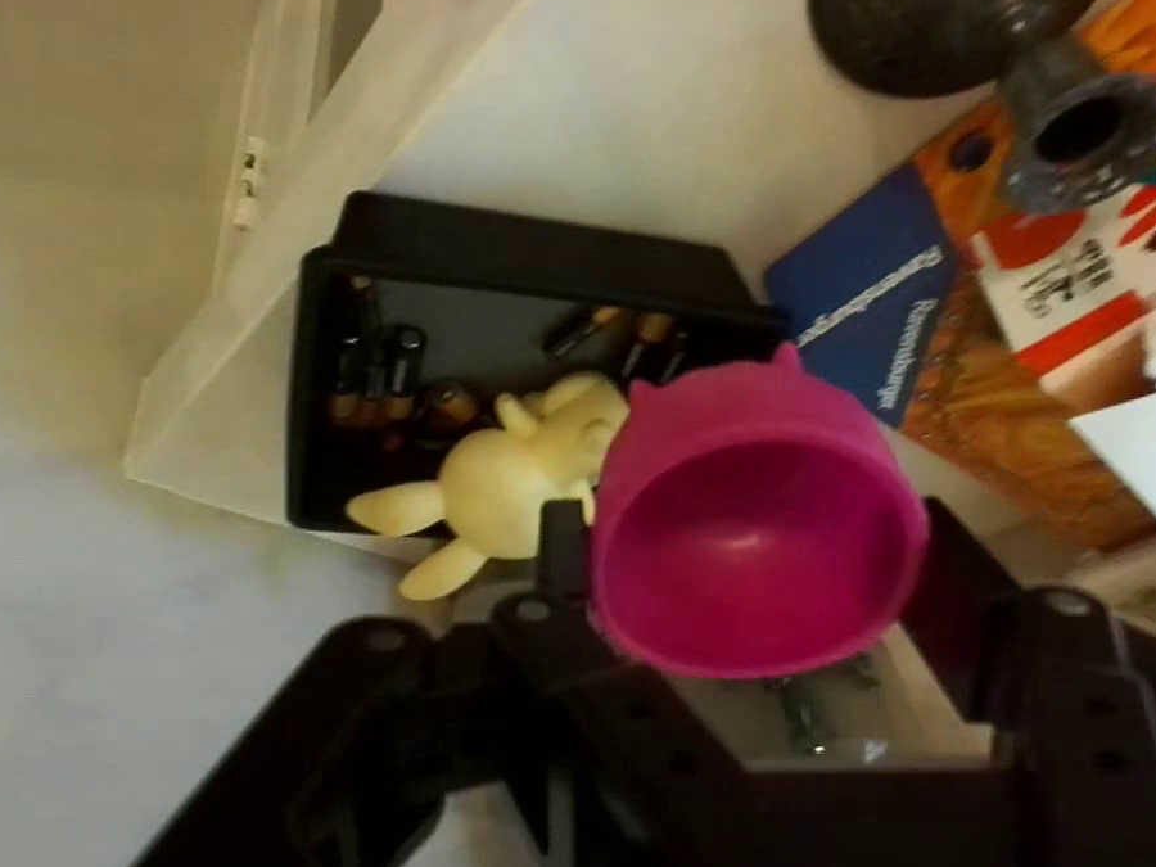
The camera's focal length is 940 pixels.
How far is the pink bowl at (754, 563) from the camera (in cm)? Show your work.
Physical size ~ 5.7 cm
Opposite edges: (704, 369), (790, 674)
Size in the image = sqrt((790 - 704)**2 + (674 - 369)**2) = 317 px
Depth = focal length * physical size / size in the image = 940 * 5.7 / 317 = 16.9 cm
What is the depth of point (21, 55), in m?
0.523
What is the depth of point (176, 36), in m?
0.614
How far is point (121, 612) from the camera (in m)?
0.429
